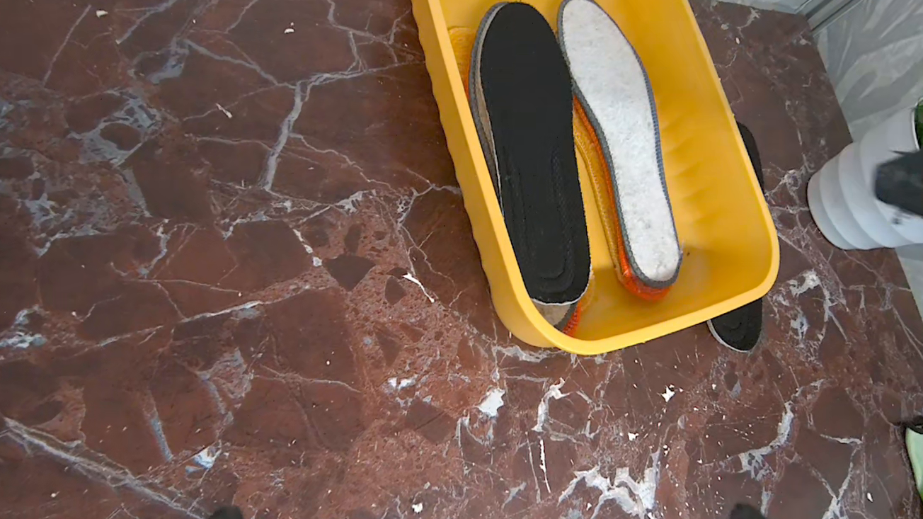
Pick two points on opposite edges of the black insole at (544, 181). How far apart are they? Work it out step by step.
Physical size ≈ 23.3 cm
Opposite edges: (505, 3), (570, 301)
Apparent size = sqrt((570 - 505)^2 + (301 - 3)^2) = 305 px
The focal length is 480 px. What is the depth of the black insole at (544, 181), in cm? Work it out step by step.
Distance = focal length * physical size / apparent size = 480 * 23.3 / 305 = 36.7 cm
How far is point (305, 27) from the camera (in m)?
0.355
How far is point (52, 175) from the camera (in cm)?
26.8
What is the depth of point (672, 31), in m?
0.437
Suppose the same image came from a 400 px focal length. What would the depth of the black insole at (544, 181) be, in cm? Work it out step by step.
Distance = focal length * physical size / apparent size = 400 * 23.3 / 305 = 30.6 cm
